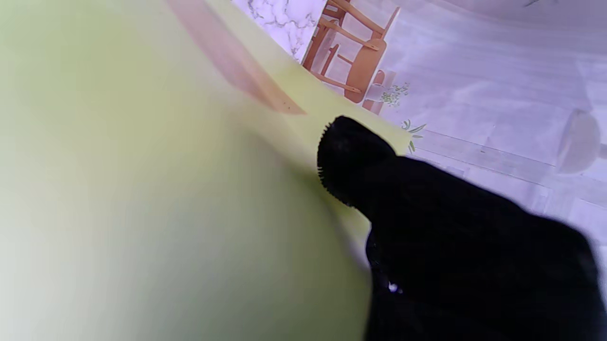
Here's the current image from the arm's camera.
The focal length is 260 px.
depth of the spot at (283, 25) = 39.3 cm.
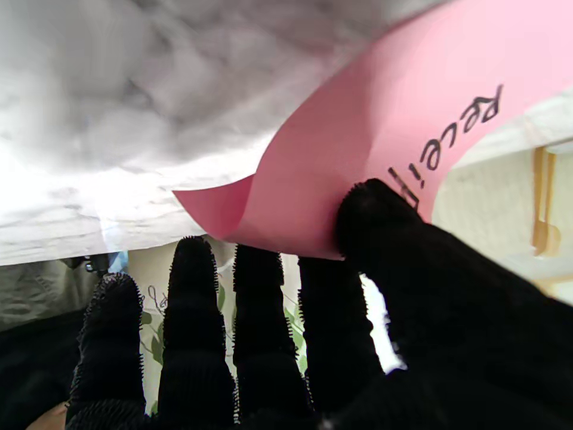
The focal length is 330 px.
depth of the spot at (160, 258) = 62.4 cm.
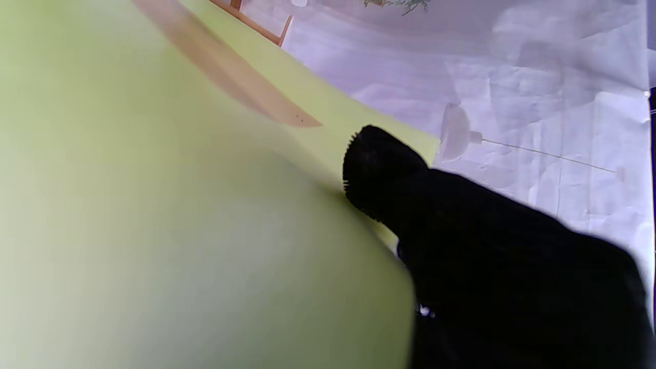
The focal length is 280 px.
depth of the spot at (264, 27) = 67.3 cm.
